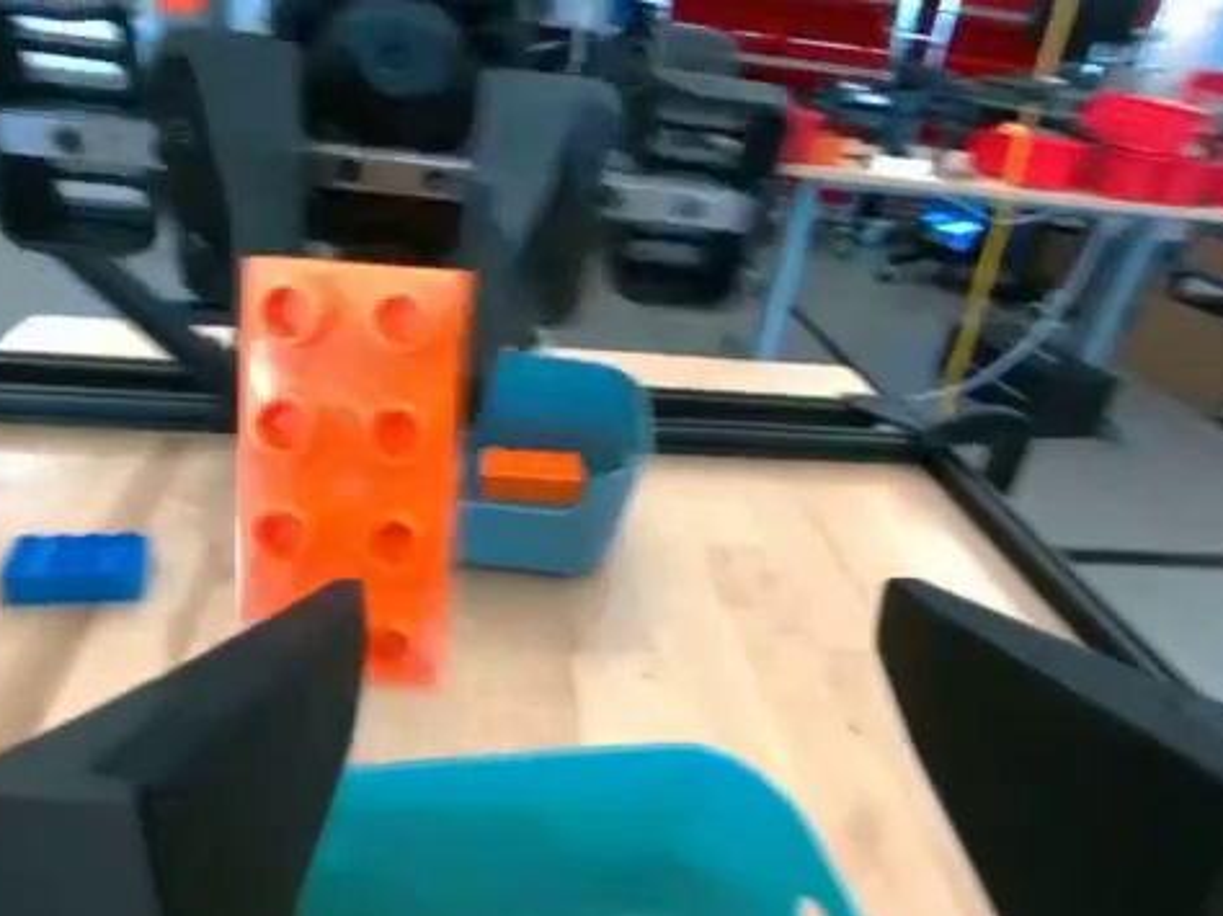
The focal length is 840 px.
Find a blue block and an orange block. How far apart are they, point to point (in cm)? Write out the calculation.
Blue block: at (65, 568), depth: about 41.2 cm
Orange block: at (352, 326), depth: about 12.1 cm
Offset across the image: about 22.0 cm
Depth offset = 41.2 - 12.1 = 29.1 cm
Distance = sqrt(offset across the image^2 + depth offset^2) = sqrt(22.0^2 + 29.1^2) = 36.5 cm
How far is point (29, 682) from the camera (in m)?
0.37
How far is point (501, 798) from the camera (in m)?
0.27
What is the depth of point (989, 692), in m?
0.08
